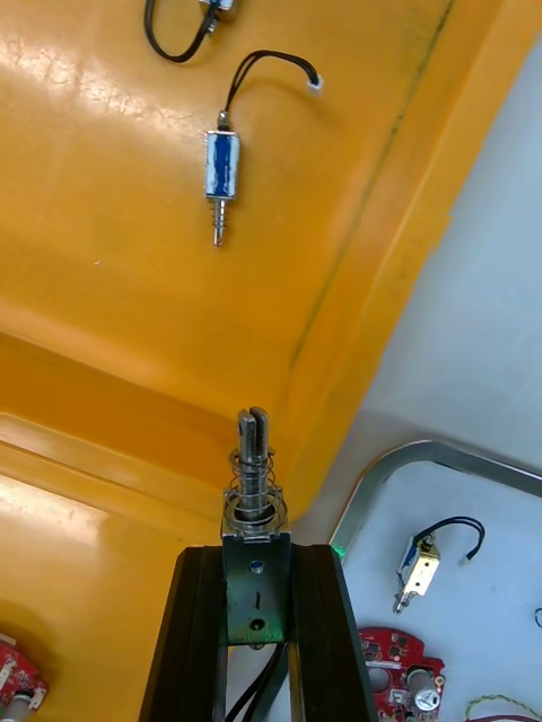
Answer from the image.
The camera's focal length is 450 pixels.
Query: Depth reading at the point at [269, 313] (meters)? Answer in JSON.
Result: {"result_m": 0.240}
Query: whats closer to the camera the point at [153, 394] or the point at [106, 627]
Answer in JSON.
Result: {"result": "point at [153, 394]"}
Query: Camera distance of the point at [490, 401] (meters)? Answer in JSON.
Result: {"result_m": 0.253}
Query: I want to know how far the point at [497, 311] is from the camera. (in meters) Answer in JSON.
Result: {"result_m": 0.240}
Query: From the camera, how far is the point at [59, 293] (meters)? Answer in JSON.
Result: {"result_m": 0.238}
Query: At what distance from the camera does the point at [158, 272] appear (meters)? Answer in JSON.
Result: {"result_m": 0.235}
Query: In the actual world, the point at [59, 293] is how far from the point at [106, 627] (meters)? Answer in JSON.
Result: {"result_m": 0.222}
